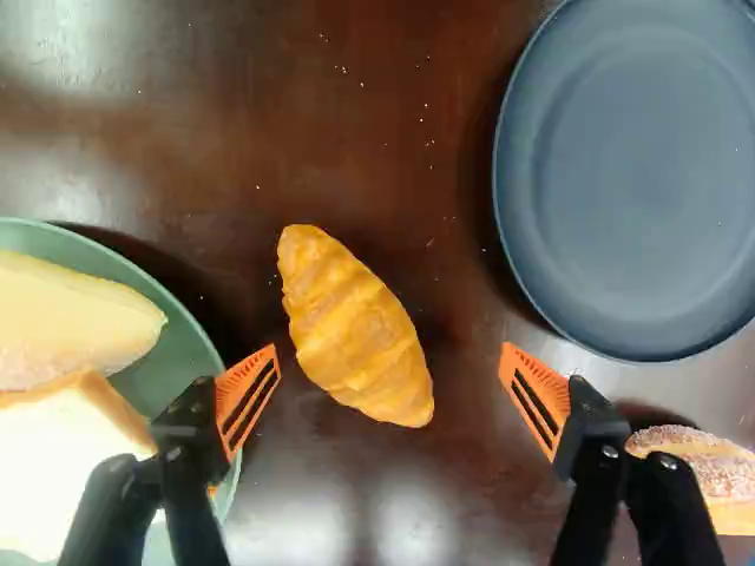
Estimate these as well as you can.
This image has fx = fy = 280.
- nearer item, the croissant at x=358, y=328 vs the table at x=389, y=113: the croissant
- the croissant at x=358, y=328 size along longest axis: 12.0 centimetres
- the dark blue plate at x=643, y=177 depth estimate: 18.8 centimetres
- the croissant at x=358, y=328 - width: 6.4 centimetres
